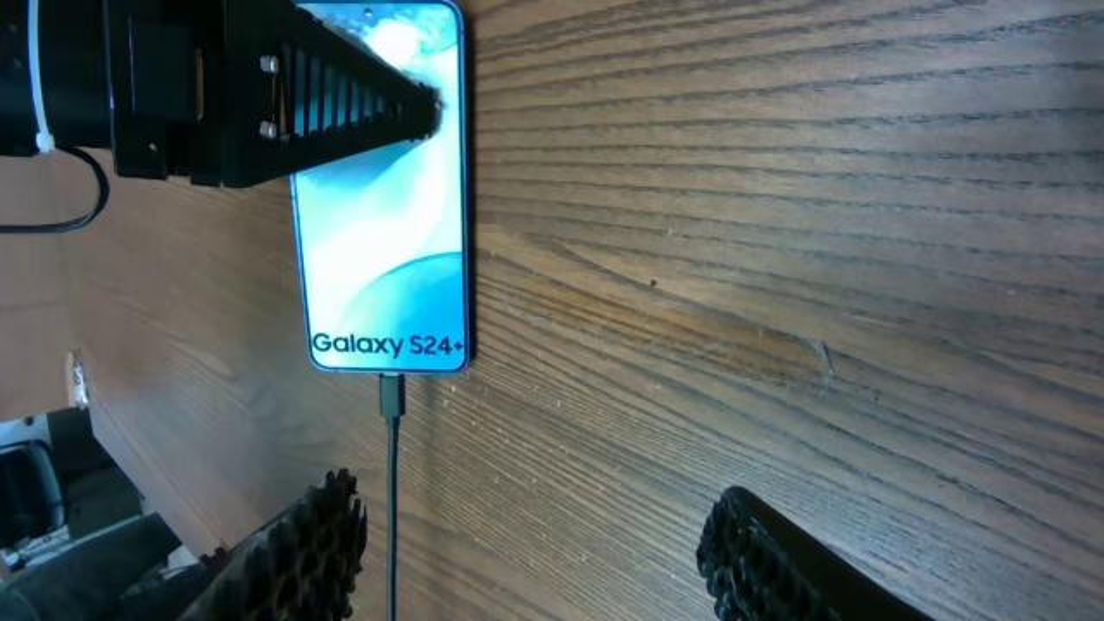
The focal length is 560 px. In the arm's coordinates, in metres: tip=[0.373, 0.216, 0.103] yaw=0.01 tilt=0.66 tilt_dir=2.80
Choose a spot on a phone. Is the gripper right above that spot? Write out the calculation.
Phone: pixel (382, 200)
Where the gripper would land: (752, 355)
Error right in the image ~ -0.154 m
Error up in the image ~ 0.049 m
Image right, in the arm's axes = (cos(yaw), sin(yaw)) = (cos(0.01), sin(0.01)) = (1.000, 0.010)
Image up, in the arm's axes = (-sin(yaw), cos(yaw)) = (-0.010, 1.000)
Move = error right * image right + error up * image up = -0.154 * (1.000, 0.010) + 0.049 * (-0.010, 1.000) = (-0.154, 0.047) m
New position = tip + move = (0.373, 0.216) + (-0.154, 0.047) = (0.219, 0.263) m
Length of the move = sqrt((-0.154)**2 + 0.047**2) = 0.161 m
Lined up (within 0.02 m)? 0.161 >= 0.02, so no
